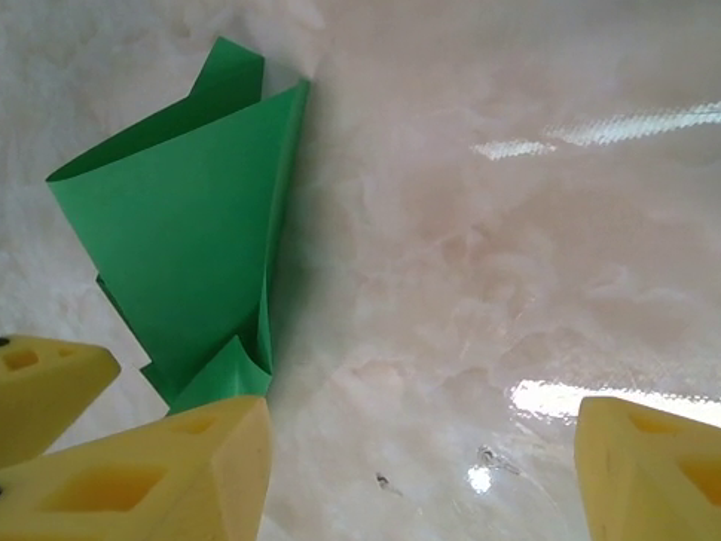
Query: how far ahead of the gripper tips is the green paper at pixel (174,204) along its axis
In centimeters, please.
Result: 9.0cm along the approach axis.
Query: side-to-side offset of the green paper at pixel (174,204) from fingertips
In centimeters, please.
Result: Roughly 7.5cm left.
